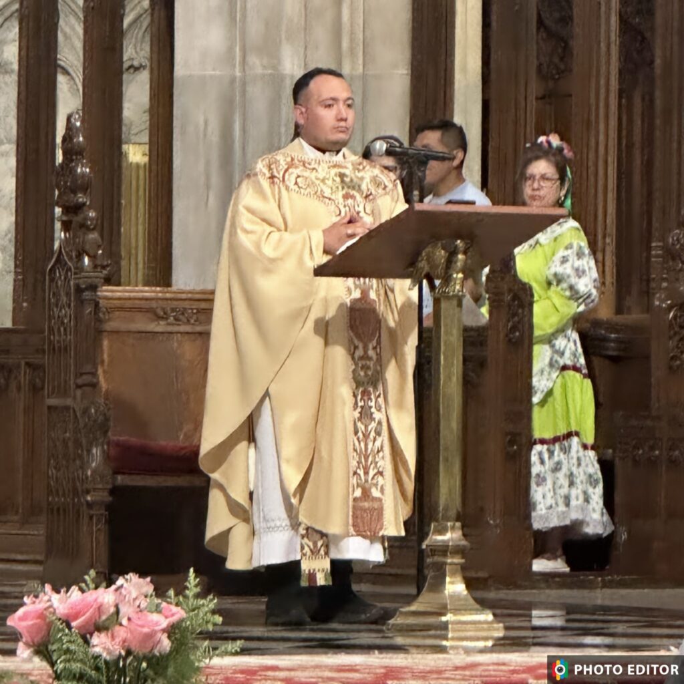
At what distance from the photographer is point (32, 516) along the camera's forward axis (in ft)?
74.0

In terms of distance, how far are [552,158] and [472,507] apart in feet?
5.07

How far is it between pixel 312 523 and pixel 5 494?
7.37 metres

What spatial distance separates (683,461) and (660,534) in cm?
34

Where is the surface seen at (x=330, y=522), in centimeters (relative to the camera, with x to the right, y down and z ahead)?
(-4, 60, 1551)

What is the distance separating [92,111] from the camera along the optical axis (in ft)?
78.6

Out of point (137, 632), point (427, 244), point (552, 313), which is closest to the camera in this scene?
point (137, 632)

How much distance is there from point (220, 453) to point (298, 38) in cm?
669

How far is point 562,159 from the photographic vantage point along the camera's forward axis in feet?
65.9

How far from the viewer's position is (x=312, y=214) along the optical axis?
1587 cm

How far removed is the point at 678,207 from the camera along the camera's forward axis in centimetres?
2070

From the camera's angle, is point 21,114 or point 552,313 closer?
point 552,313

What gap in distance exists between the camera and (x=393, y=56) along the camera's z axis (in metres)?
22.5

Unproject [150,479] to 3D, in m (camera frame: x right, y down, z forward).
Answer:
(-0.78, 0.56, 18.81)

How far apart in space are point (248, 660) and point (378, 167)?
3.64m

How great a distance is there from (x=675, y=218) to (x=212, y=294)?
7.13ft

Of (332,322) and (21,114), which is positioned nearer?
(332,322)

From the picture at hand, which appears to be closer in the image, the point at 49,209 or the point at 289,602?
the point at 289,602

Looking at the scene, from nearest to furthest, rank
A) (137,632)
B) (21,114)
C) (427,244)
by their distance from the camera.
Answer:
(137,632), (427,244), (21,114)

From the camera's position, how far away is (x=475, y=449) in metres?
19.9

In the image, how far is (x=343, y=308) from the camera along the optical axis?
1576cm

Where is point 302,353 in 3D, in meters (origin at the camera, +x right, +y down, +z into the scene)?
(-0.13, 0.04, 15.67)

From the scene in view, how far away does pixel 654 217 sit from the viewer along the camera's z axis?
2084 centimetres
